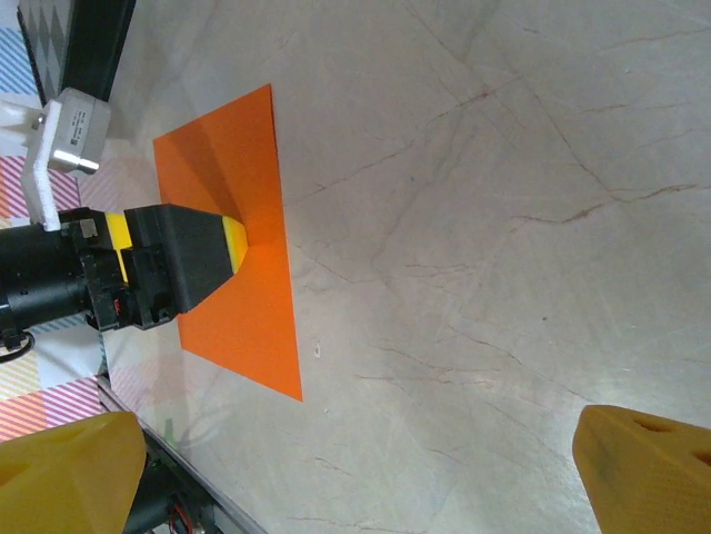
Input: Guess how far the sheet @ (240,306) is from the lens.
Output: Roughly 310 mm from the viewpoint.
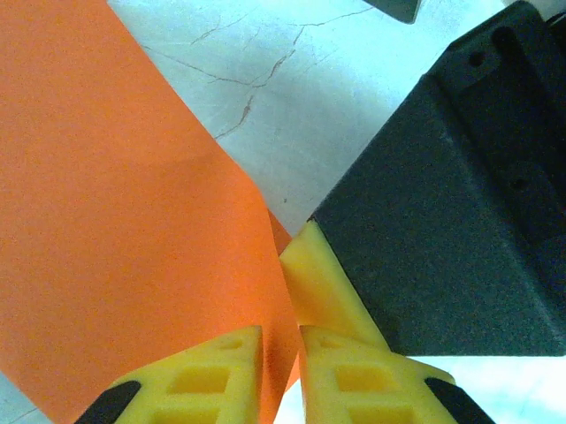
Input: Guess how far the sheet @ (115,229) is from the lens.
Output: Roughly 115 mm from the viewpoint.
